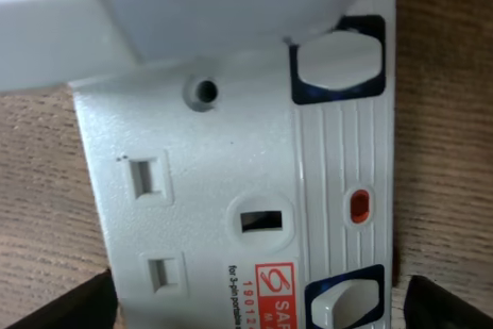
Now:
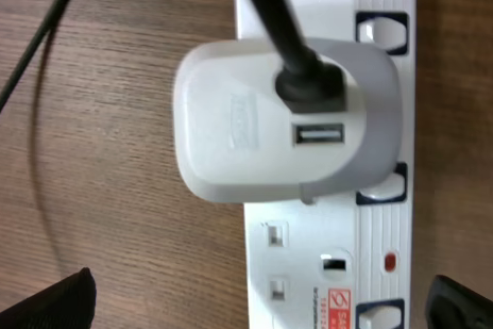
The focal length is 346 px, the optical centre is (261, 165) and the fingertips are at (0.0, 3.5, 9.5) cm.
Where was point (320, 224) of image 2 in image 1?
[228, 147]
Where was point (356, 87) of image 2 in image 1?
out of view
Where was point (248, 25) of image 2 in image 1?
out of view
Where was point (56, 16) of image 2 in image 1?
out of view
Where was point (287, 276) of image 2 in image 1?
[178, 248]
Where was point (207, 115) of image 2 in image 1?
out of view
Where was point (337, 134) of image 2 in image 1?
out of view
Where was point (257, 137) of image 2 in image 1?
out of view
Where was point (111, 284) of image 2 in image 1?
out of view
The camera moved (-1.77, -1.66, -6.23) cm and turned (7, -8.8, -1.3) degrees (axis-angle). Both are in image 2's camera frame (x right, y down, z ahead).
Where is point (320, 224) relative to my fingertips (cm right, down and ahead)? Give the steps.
Same point in image 1: (228, 147)
Lens distortion: small
Without the rotation = (228, 147) rotated by (-7, 8.8, 1.3) degrees = (281, 189)
Parallax in x = 281 − 320 = -39 px
Pixels from centre = 281 − 261 = 20 px
Depth = (focal length × move right − pixels from centre × move ahead) ÷ parallax = (346 × (-1.77) − 20 × (-6.23)) ÷ (-39) = (-612.42 − (-124.6)) ÷ (-39) = -487.82 ÷ (-39) = 12.5 cm
Right of the camera = (x − centre x) × depth ÷ focal length = (320 − 261) × 12.5 ÷ 346 = 2.1 cm
Down from the camera = (y − centre y) × depth ÷ focal length = (224 − 165) × 12.5 ÷ 346 = 2.1 cm
Offset = (right, down, depth) − fingertips = (2.1, 2.1, 12.5) − (0.0, 3.5, 9.5) = (2.1, -1.4, 3.0) cm
Is that point where the fingertips would close? no
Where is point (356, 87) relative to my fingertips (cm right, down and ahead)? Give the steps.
Same point in image 1: out of view, so can't triangulate
Estimated depth ≈ 9.1 cm
Right of the camera = (x − centre x) × depth ÷ focal length = (356 − 261) × 9.1 ÷ 346 = 2.5 cm
Down from the camera = (y − centre y) × depth ÷ focal length = (87 − 165) × 9.1 ÷ 346 = -2.1 cm
Offset = (right, down, depth) − fingertips = (2.5, -2.1, 9.1) − (0.0, 3.5, 9.5) = (2.5, -5.6, -0.4) cm
Is that point where the fingertips would close? no
